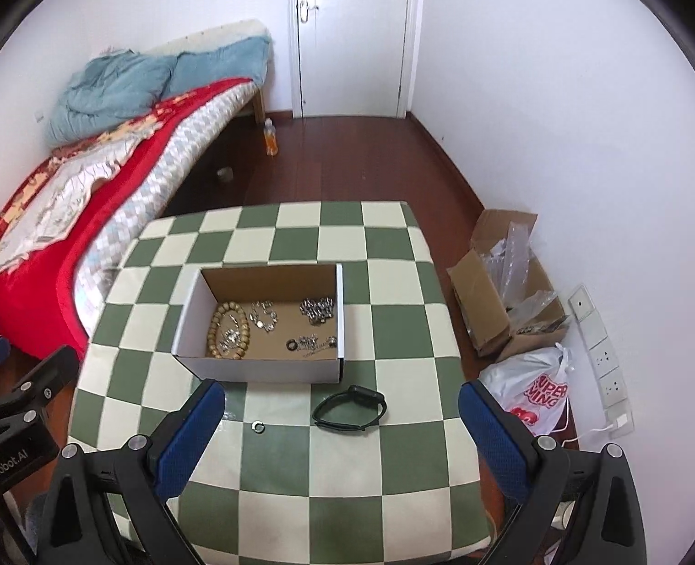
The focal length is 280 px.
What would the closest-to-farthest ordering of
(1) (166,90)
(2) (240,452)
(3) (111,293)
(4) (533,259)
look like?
(2) (240,452)
(3) (111,293)
(4) (533,259)
(1) (166,90)

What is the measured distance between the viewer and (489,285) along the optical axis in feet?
2.406

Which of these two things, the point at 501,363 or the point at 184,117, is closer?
the point at 501,363

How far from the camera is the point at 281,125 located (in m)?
1.928

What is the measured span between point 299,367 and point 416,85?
2339mm

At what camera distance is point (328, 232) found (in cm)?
46.9

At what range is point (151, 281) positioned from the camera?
15.52 inches

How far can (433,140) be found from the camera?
65.54 inches

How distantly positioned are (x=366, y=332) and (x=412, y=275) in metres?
0.120

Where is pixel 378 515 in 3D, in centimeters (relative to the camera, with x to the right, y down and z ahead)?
(3.4, 23.7, 21.5)

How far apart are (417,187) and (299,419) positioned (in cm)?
134.4

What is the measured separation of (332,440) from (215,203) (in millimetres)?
1315

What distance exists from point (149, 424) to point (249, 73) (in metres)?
1.971

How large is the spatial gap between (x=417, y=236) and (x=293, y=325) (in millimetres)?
260

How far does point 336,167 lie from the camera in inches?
57.80

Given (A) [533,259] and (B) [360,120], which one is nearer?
(A) [533,259]

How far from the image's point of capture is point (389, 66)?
1733 mm

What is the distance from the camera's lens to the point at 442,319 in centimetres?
36.9

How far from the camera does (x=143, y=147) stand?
673 mm

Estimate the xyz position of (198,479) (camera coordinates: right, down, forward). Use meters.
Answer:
(-0.166, 0.216, 0.223)

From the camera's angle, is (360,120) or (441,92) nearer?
(441,92)

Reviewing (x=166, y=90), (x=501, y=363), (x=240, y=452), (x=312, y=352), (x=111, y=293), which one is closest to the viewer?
(x=240, y=452)

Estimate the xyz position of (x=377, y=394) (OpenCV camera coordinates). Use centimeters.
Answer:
(3.1, 11.4, 27.3)
